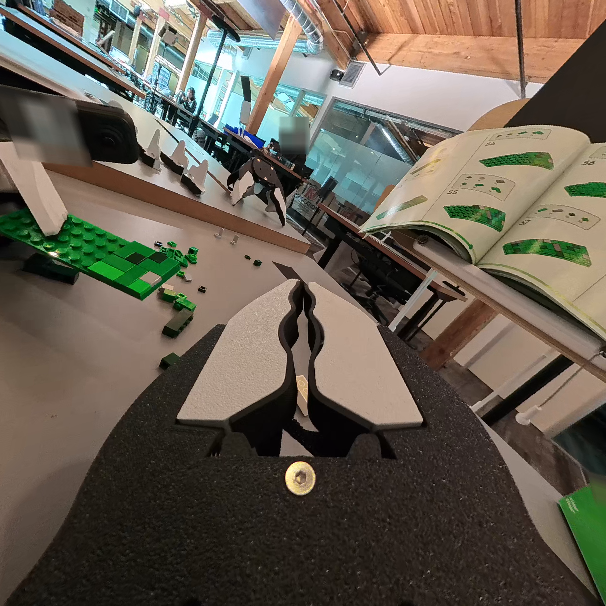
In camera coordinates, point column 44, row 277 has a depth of 7 in.
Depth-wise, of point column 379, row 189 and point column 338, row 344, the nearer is point column 338, row 344.
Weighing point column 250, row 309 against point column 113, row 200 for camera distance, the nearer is point column 250, row 309.
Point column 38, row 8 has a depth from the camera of 107 in.
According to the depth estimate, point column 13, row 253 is 7 in from the camera.
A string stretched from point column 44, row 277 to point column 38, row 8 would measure 189 in.
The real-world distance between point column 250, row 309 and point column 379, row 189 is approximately 192 in.
